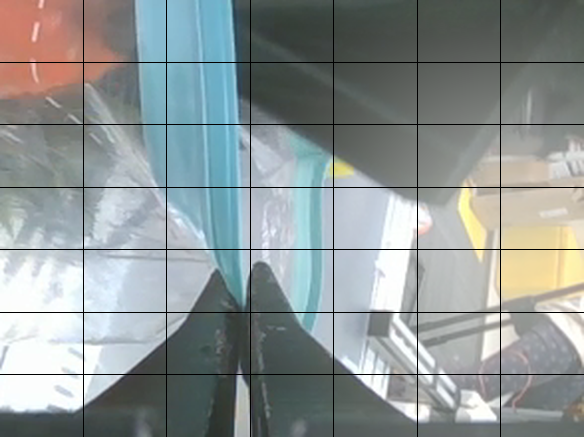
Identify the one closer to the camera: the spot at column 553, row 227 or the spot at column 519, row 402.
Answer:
spot at column 519, row 402
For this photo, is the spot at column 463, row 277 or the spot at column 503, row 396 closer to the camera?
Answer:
spot at column 503, row 396
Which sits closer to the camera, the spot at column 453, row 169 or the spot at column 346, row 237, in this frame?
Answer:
spot at column 453, row 169
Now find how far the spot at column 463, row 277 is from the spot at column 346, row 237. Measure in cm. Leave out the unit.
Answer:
345
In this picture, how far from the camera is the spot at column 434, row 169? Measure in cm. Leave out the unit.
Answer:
17
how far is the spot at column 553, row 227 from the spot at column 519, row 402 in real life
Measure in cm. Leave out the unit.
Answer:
201
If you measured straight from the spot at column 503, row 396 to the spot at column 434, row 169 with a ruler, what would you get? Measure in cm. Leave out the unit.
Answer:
267
